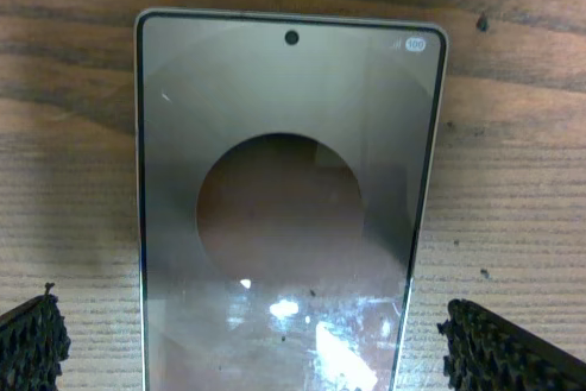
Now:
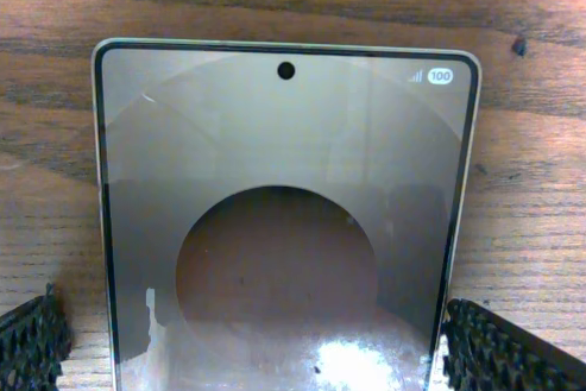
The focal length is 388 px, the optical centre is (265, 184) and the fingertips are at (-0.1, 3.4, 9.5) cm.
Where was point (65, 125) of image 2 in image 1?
[107, 83]
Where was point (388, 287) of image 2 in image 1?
[373, 225]
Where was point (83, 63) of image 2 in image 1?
[123, 30]
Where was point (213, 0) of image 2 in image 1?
out of view
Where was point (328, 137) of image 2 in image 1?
[324, 93]
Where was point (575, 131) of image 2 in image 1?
[529, 96]
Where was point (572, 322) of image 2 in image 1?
[528, 262]
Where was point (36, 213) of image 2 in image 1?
[78, 158]
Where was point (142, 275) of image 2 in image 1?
[168, 213]
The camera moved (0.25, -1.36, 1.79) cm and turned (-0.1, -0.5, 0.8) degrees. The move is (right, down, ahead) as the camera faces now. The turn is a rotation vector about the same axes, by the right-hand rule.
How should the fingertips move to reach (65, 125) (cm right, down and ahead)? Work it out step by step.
Match in image 1: (107, 83)
Lens distortion: small
Corrected for the turn = (107, 83) rotated by (0.1, 0.5, -0.8) degrees = (109, 85)
Shift in x = 109 - 65 = 44 px
Pixels from centre = 109 - 265 = -156 px
Depth = (focal length * move right - pixels from centre * move ahead) / shift = (388 * 0.25 - (-156) * 1.79) / 44 = (97 - (-279.24)) / 44 = 376.24 / 44 = 8.6 cm
Right of the camera = (x - centre x) * depth / focal length = (65 - 265) * 8.6 / 388 = -4.4 cm
Down from the camera = (y - centre y) * depth / focal length = (125 - 184) * 8.6 / 388 = -1.3 cm
Offset = (right, down, depth) - fingertips = (-4.4, -1.3, 8.6) - (-0.1, 3.4, 9.5) = (-4.3, -4.7, -0.9) cm
Between the fingers? no
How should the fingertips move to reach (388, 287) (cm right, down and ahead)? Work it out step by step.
Match in image 1: (373, 225)
Lens distortion: small
Corrected for the turn = (373, 225) rotated by (0.1, 0.5, -0.8) degrees = (377, 223)
Shift in y = 223 - 287 = -64 px
Pixels from centre = 223 - 184 = 39 px
Depth = (focal length * move down - pixels from centre * move ahead) / shift = (388 * (-1.36) - 39 * 1.79) / (-64) = (-527.68 - 69.81) / (-64) = -597.49 / (-64) = 9.3 cm
Right of the camera = (x - centre x) * depth / focal length = (388 - 265) * 9.3 / 388 = 2.9 cm
Down from the camera = (y - centre y) * depth / focal length = (287 - 184) * 9.3 / 388 = 2.5 cm
Offset = (right, down, depth) - fingertips = (2.9, 2.5, 9.3) - (-0.1, 3.4, 9.5) = (3.0, -0.9, -0.2) cm
Between the fingers? maybe
